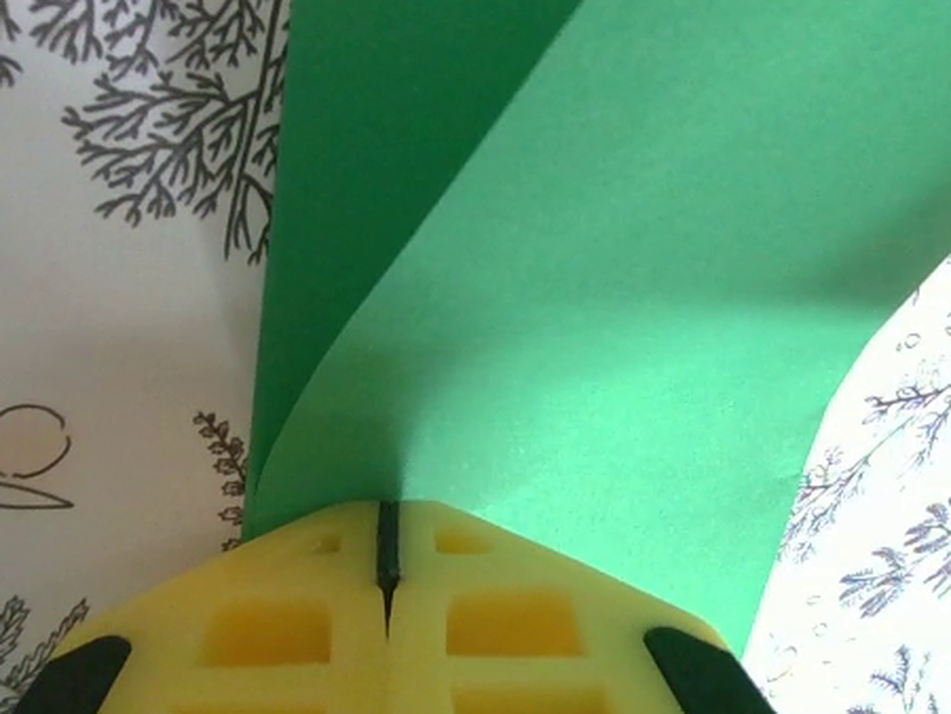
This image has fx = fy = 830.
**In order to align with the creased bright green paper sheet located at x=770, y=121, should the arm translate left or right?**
Right

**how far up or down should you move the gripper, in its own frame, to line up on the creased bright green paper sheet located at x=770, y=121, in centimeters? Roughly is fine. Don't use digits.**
Up by four centimetres

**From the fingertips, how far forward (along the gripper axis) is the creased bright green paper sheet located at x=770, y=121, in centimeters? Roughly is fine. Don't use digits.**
Two centimetres

